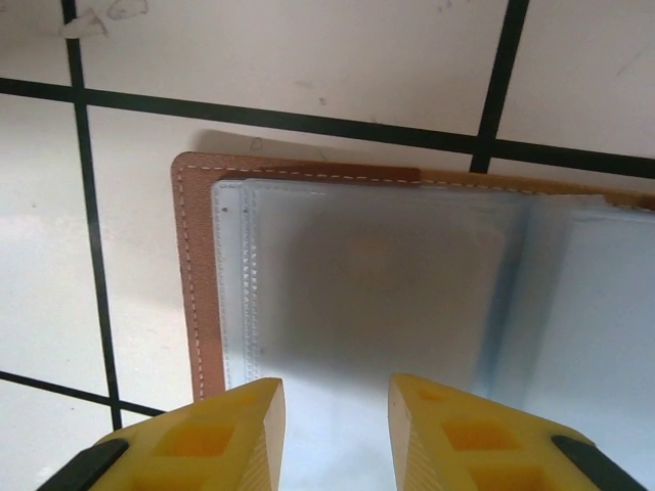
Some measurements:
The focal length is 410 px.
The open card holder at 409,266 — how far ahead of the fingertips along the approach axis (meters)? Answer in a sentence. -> Along where the gripper points, the separation between its tips and the open card holder at 409,266 is 0.019 meters.
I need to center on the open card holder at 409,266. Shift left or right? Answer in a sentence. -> The lateral correction needed for the open card holder at 409,266 is to the right.
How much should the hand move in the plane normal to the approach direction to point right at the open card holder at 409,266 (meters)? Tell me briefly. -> Shift 0.018 meters to the right and 0.025 meters up.
